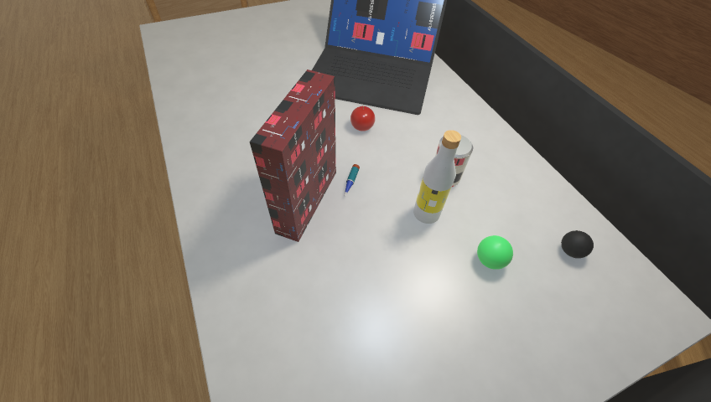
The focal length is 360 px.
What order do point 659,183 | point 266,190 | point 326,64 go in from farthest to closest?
1. point 326,64
2. point 659,183
3. point 266,190

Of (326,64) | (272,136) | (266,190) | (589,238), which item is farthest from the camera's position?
(326,64)

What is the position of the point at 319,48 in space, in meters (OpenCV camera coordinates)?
(-0.119, -0.512, 1.193)

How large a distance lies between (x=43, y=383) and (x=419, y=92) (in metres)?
1.663

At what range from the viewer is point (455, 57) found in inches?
50.06

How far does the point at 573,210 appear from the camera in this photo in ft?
2.687

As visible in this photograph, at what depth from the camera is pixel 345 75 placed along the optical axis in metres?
1.081

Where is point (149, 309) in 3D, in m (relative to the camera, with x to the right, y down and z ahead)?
(-0.846, 0.447, 1.467)

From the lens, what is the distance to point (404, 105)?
1.009m

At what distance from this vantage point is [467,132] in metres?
0.966

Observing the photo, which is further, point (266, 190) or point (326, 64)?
point (326, 64)

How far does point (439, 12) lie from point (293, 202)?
2.656 feet

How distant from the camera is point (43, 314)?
1440 mm

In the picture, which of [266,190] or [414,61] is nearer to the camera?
[266,190]

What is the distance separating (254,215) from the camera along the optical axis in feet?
2.561

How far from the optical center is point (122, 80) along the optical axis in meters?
2.372

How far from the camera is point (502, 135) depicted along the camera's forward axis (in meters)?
0.965

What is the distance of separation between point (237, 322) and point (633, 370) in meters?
0.696

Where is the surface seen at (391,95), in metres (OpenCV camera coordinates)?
(0.106, -0.307, 1.034)

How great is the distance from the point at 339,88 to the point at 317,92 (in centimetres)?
45.1

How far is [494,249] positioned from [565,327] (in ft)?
0.615

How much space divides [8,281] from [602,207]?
222.1 centimetres
